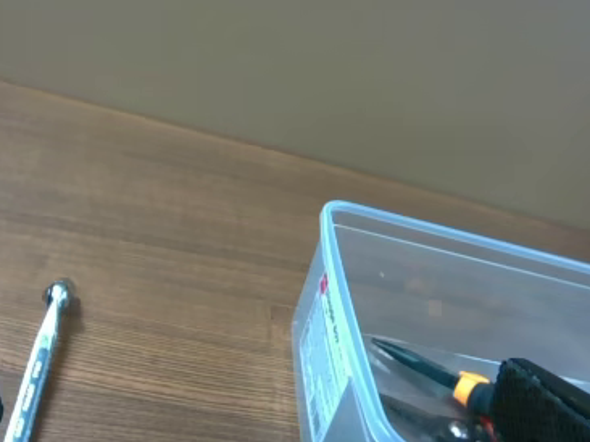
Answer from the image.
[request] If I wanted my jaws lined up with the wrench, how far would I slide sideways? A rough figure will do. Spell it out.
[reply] left by eleven centimetres
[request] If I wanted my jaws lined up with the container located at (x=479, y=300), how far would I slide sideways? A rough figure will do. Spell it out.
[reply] right by sixteen centimetres
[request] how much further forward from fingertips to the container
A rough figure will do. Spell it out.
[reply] twenty-three centimetres
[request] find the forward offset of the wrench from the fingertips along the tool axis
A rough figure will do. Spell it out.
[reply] nineteen centimetres
